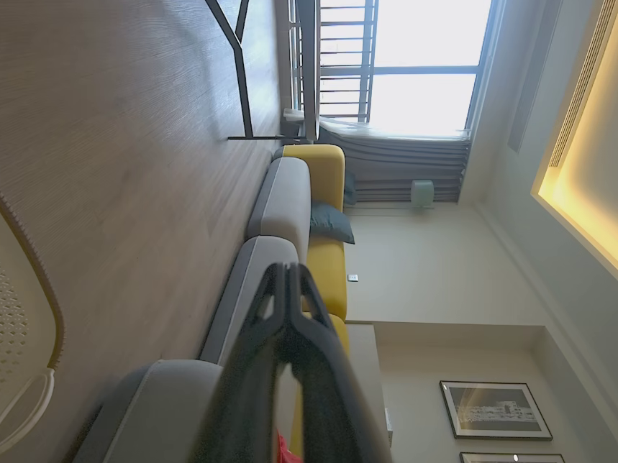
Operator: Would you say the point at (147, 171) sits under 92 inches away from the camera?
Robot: yes
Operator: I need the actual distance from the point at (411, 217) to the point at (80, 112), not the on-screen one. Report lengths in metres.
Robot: 3.64 metres
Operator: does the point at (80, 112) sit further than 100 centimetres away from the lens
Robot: no
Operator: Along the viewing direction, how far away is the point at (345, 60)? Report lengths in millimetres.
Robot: 3690 millimetres
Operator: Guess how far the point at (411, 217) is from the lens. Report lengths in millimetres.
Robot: 3973 millimetres
